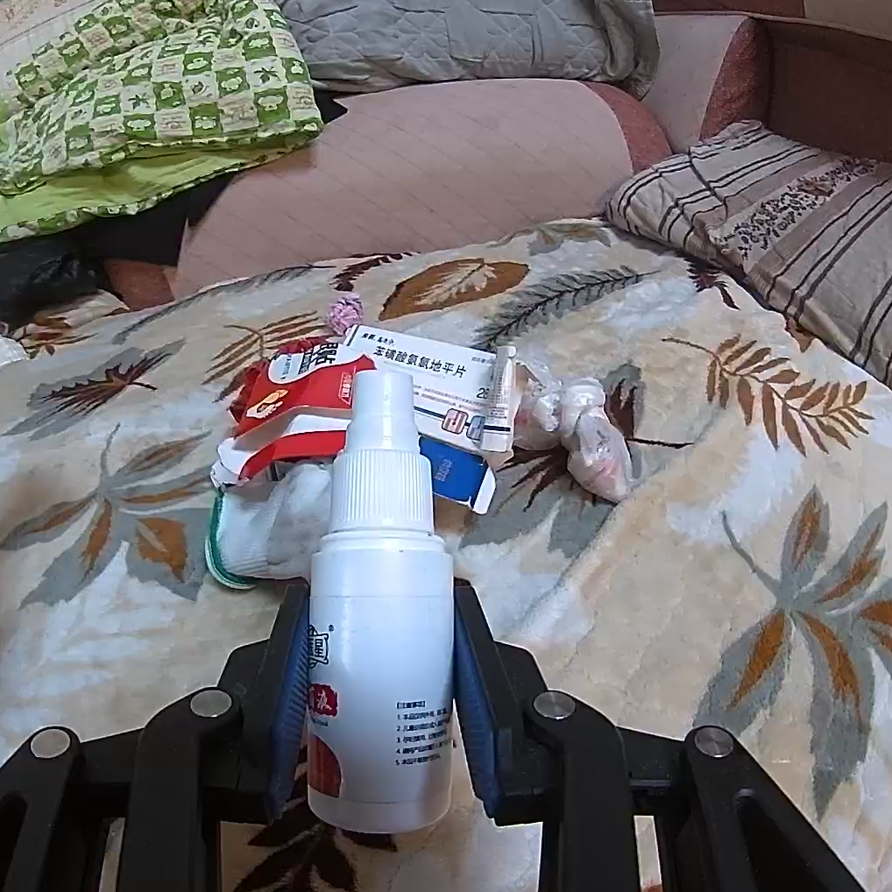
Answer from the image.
Is a white sock-like cloth visible? Yes
Where in the image can you see a white spray bottle? x=379, y=628
Give the pixel coordinates of the white medicine box. x=428, y=383
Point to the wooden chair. Not in frame
